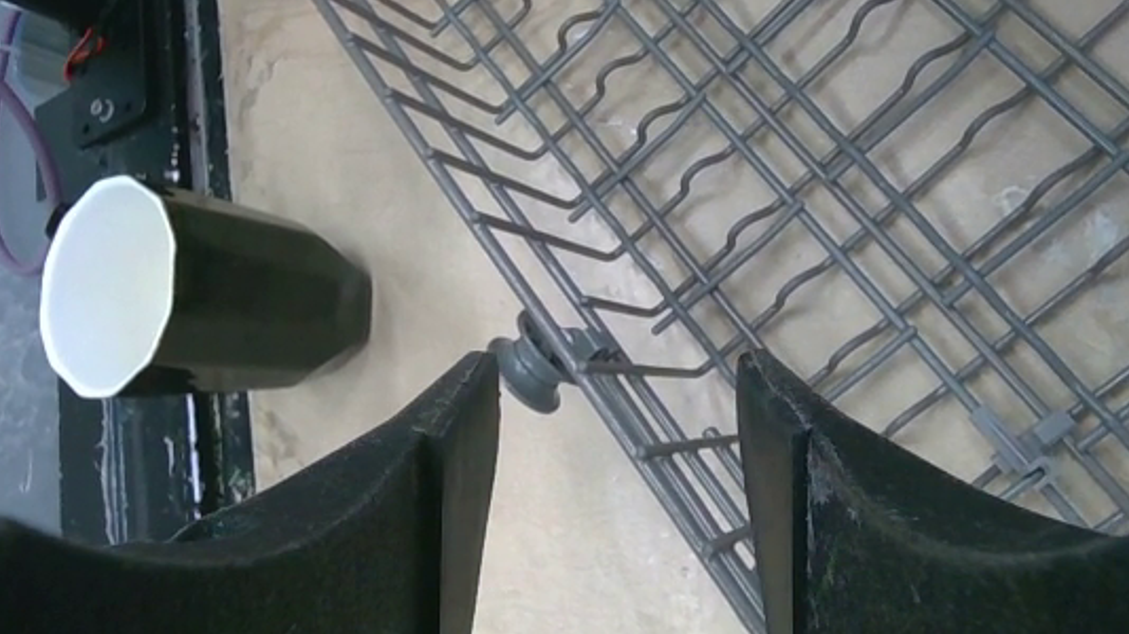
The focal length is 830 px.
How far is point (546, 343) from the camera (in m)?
0.245
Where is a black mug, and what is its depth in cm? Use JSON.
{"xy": [174, 288], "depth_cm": 29.1}
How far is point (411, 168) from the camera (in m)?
0.396
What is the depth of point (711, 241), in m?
0.320
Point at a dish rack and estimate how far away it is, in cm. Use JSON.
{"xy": [870, 70], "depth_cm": 30.0}
